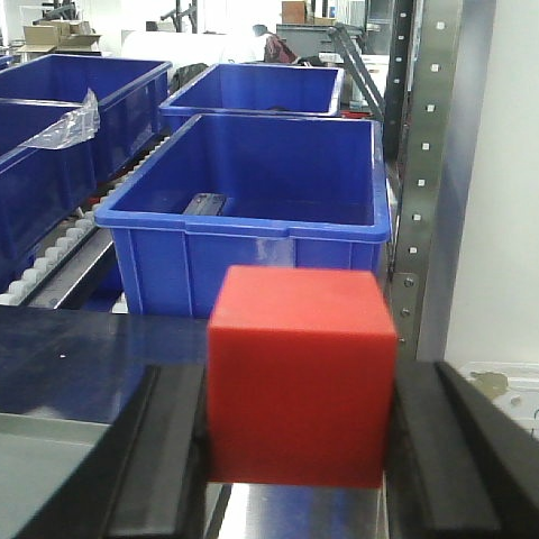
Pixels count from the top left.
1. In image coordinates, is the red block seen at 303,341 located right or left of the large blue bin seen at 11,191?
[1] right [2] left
1
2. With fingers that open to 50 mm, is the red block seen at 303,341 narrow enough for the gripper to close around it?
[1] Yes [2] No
1
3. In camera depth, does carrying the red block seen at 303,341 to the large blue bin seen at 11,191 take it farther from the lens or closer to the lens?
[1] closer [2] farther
2
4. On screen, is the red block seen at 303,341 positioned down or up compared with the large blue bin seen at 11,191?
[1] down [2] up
1
